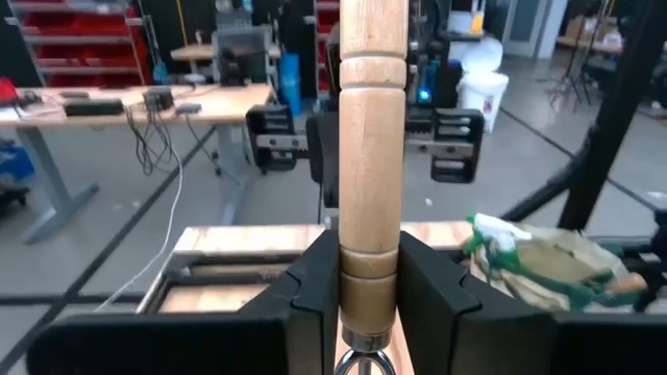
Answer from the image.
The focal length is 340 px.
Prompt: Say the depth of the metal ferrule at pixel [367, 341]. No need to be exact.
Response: Looks like 10 centimetres.

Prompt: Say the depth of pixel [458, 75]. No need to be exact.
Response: Looks like 356 centimetres.

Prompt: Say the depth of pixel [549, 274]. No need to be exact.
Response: Looks like 52 centimetres.

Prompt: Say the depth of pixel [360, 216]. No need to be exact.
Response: Looks like 9 centimetres.

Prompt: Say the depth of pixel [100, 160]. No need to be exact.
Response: Looks like 306 centimetres.

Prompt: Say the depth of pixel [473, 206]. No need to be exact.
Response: Looks like 242 centimetres.

